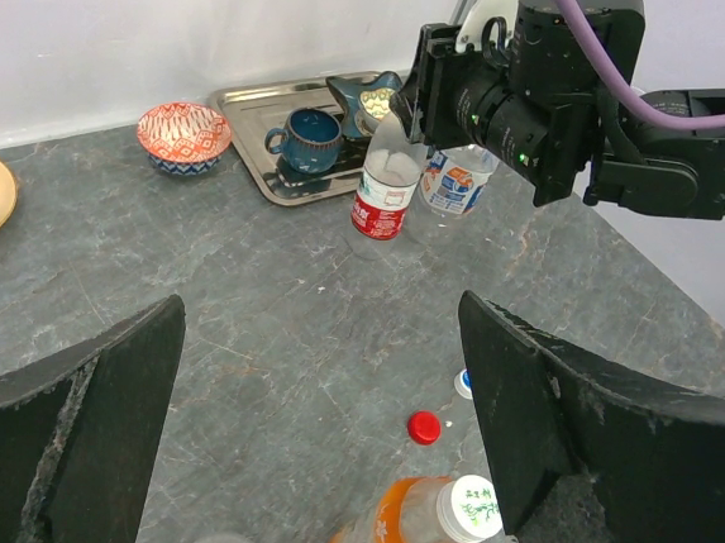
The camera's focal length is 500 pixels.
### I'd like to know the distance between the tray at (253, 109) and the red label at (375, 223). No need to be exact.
about 0.31 m

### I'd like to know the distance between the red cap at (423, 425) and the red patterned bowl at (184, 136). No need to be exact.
about 0.48 m

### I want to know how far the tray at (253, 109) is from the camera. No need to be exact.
about 0.77 m

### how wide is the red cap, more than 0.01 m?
yes

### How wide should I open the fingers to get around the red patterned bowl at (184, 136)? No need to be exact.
about 0.11 m

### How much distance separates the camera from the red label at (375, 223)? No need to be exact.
about 0.59 m

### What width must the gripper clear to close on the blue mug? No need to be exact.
about 0.08 m

